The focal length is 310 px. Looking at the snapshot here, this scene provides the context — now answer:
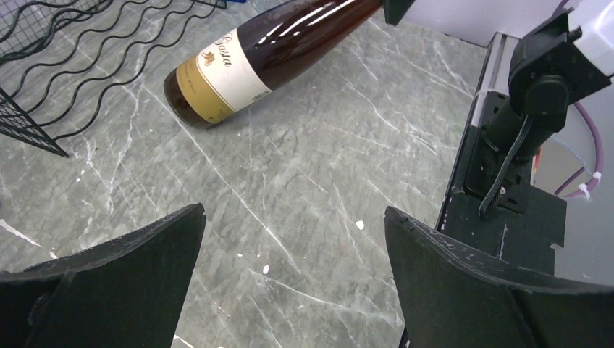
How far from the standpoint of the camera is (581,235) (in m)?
0.337

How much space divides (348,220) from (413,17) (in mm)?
485

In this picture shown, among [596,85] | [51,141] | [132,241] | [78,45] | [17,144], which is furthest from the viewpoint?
[78,45]

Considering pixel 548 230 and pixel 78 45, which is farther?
pixel 78 45

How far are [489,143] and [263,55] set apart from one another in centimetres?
29.3

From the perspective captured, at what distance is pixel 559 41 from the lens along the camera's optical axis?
0.906 ft

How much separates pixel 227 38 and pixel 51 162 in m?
0.240

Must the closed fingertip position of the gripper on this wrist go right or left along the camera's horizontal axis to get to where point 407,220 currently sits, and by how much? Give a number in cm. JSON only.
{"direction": "right", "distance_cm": 4.5}

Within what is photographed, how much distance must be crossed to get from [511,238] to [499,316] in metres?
0.321

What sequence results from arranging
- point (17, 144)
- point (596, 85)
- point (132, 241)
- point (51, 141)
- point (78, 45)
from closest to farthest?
1. point (132, 241)
2. point (596, 85)
3. point (51, 141)
4. point (17, 144)
5. point (78, 45)

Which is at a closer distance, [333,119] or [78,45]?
[333,119]

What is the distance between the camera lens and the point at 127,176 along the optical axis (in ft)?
1.117

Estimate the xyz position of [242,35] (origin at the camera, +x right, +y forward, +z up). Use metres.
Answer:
(-0.063, 0.307, 0.138)

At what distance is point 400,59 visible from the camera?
0.503 meters

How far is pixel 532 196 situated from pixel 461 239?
0.374 feet

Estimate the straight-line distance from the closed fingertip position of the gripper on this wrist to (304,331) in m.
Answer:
0.164

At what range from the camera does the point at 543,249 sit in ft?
1.058

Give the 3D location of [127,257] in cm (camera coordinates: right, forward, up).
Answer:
(-4.9, 8.6, -2.3)

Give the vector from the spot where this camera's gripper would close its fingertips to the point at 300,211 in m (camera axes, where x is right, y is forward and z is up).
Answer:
(0.000, 0.183, -0.020)

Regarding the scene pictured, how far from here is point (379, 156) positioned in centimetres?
38.3

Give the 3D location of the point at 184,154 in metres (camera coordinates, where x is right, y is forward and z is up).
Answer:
(-0.142, 0.363, 0.025)

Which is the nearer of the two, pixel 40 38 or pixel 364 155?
pixel 364 155

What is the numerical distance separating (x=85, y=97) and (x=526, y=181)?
55.8 cm

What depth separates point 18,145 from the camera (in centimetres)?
35.3

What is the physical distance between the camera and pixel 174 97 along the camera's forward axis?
0.338 meters

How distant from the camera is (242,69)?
0.311 m

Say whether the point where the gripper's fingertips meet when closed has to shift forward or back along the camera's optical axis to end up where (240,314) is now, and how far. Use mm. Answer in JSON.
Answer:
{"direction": "forward", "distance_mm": 121}
